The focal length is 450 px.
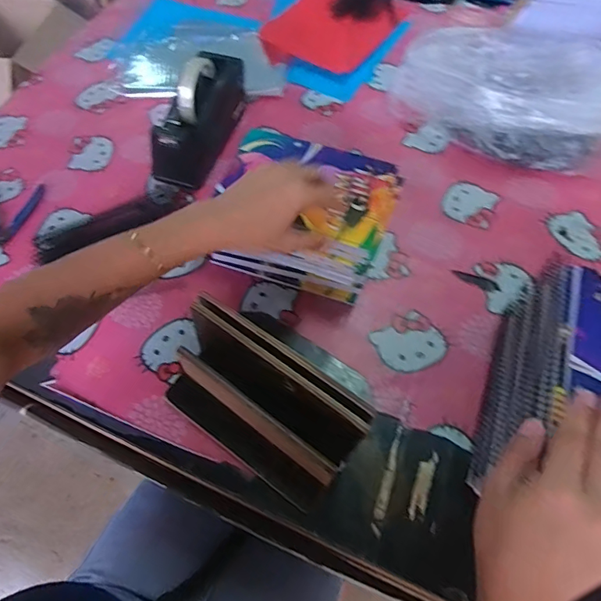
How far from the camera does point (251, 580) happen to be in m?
0.575

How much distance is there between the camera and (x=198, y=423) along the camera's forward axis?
48.5 centimetres

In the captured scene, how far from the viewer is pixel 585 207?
2.296 ft

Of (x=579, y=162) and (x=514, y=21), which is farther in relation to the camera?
(x=514, y=21)

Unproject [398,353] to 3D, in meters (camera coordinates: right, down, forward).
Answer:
(0.112, 0.063, 0.550)

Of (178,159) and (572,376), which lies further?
(178,159)

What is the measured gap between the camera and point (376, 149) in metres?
0.733

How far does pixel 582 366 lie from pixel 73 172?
687 mm

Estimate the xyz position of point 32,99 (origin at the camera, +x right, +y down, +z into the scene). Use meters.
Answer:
(-0.479, -0.359, 0.742)

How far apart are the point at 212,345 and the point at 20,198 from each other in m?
0.395

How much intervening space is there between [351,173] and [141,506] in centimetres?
52.7

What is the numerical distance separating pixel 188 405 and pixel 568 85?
642 millimetres

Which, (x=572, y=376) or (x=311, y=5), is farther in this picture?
(x=311, y=5)

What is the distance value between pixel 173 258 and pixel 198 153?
1.050ft

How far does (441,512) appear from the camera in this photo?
1.524 ft

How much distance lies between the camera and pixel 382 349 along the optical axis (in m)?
0.549

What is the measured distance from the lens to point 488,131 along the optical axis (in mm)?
693

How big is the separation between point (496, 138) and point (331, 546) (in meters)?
0.593

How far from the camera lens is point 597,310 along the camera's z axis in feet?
1.393

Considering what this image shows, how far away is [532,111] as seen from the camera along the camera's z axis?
2.136 ft

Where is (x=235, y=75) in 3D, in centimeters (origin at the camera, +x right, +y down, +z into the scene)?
(-10.4, -34.8, 68.6)

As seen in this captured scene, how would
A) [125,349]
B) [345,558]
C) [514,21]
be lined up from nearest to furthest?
[345,558] < [125,349] < [514,21]

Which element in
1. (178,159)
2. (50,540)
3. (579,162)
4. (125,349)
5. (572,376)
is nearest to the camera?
(572,376)
